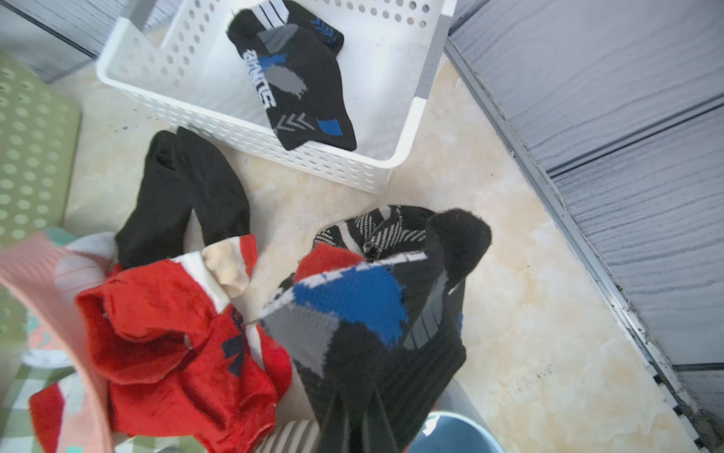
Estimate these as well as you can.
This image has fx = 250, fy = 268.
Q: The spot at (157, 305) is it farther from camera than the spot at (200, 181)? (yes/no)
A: no
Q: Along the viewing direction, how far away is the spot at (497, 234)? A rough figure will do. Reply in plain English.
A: In camera coordinates, the spot at (497, 234) has a depth of 27 centimetres.
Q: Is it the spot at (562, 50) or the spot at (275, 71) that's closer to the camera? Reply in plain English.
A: Between the spot at (562, 50) and the spot at (275, 71), the one closer to the camera is the spot at (275, 71).
